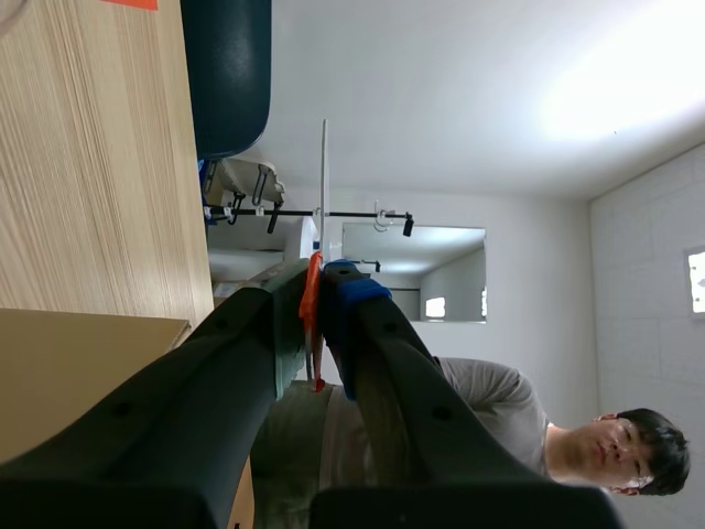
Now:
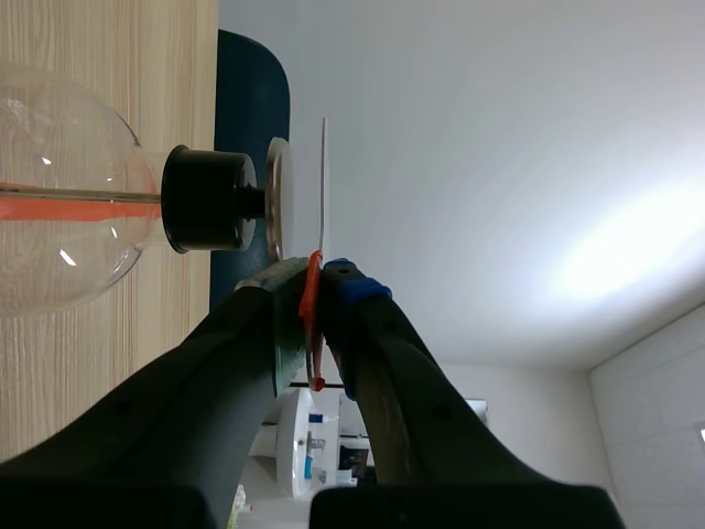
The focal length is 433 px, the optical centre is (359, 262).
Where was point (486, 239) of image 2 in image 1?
[503, 53]
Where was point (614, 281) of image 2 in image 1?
[637, 104]
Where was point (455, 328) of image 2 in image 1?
[460, 157]
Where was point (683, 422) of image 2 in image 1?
[673, 249]
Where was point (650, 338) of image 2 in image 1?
[660, 168]
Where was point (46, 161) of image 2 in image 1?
out of view
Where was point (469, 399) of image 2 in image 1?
[469, 228]
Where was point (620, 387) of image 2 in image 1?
[619, 216]
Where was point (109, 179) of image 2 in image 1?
out of view
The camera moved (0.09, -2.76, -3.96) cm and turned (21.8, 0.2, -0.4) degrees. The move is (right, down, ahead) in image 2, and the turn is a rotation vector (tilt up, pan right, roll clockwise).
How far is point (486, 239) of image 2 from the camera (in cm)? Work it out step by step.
Match in image 1: (503, 53)
Lens distortion: small
Without the rotation = (503, 53) rotated by (-21.8, -0.2, 0.4) degrees = (488, 233)
Parallax in y = 233 - 239 = -6 px, too small to triangulate
Depth by eye ≈ 150.2 cm
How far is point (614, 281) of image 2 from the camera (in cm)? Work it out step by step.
Match in image 1: (637, 104)
Lens distortion: small
Without the rotation = (637, 104) rotated by (-21.8, -0.2, 0.4) degrees = (619, 277)
Parallax in x = 619 - 614 = 5 px, too small to triangulate
Depth by eye ≈ 169.0 cm
